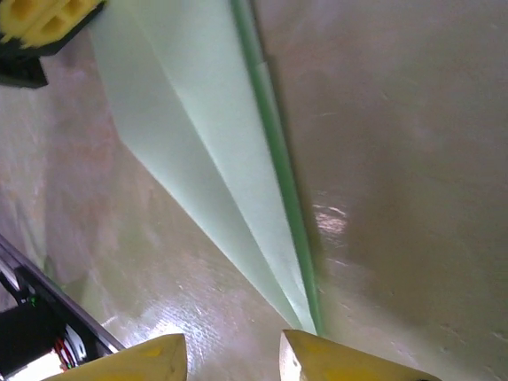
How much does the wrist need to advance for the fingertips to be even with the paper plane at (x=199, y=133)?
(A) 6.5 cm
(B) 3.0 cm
A
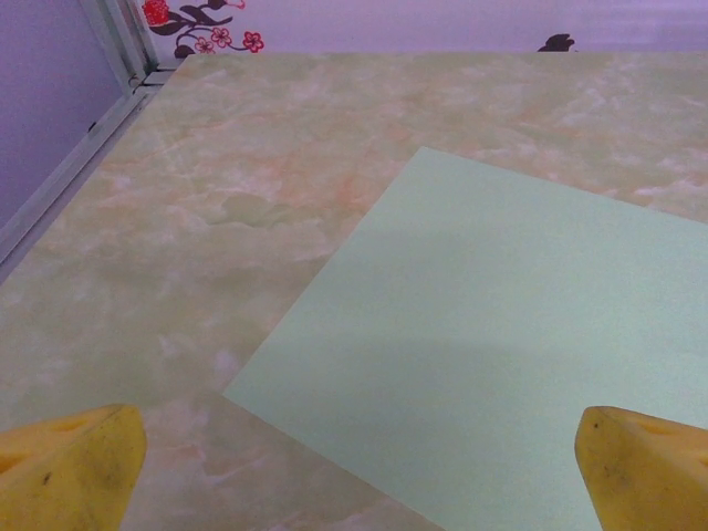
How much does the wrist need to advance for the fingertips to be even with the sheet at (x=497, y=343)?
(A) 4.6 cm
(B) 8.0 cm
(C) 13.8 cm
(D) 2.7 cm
B
